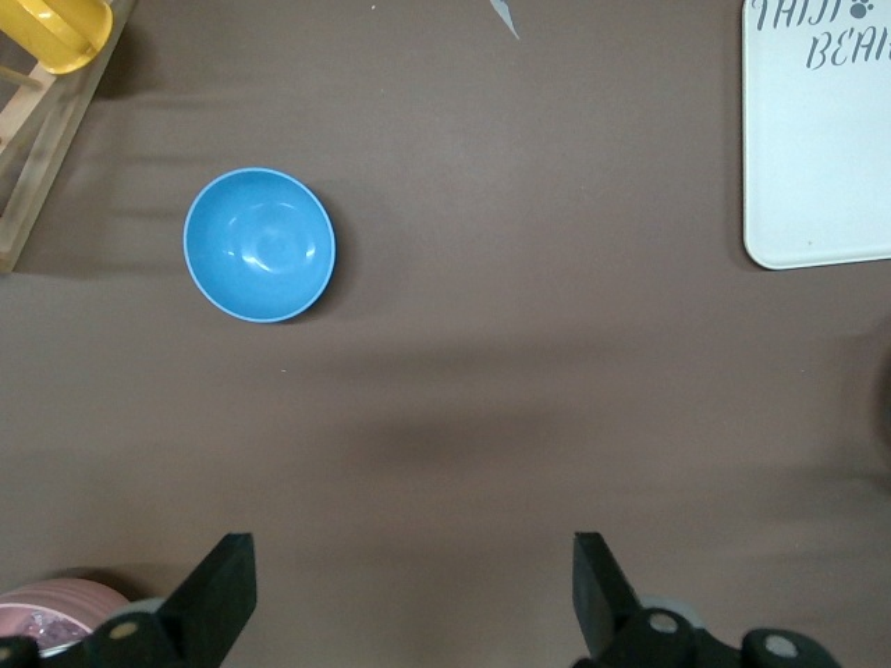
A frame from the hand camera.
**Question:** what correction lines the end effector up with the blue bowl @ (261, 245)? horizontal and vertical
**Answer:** About 17.1 cm to the left and 12.1 cm up.

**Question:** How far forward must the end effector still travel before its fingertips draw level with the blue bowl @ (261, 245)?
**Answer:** 36.1 cm or so.

